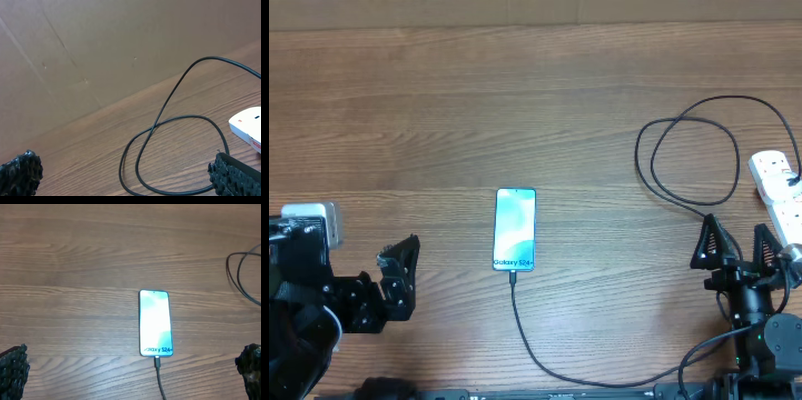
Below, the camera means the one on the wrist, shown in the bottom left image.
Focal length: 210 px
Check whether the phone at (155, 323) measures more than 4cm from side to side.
yes
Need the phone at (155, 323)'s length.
around 15.7cm
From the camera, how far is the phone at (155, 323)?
around 49.2cm
